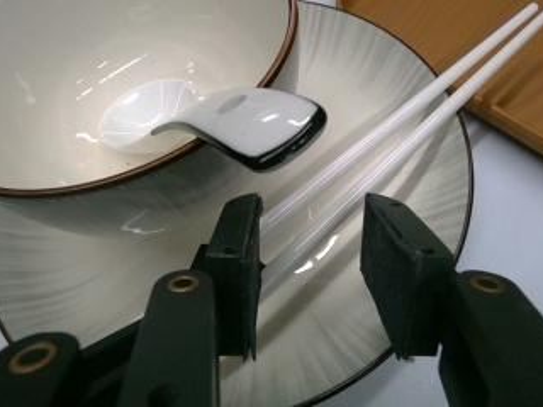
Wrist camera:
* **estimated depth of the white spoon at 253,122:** 6.6cm
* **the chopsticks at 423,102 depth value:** 14.1cm
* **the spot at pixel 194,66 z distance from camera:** 15.6cm
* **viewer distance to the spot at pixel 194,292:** 6.6cm
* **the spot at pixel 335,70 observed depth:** 17.2cm
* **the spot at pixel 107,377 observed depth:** 6.2cm
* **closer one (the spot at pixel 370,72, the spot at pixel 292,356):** The spot at pixel 292,356
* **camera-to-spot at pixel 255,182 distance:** 15.5cm
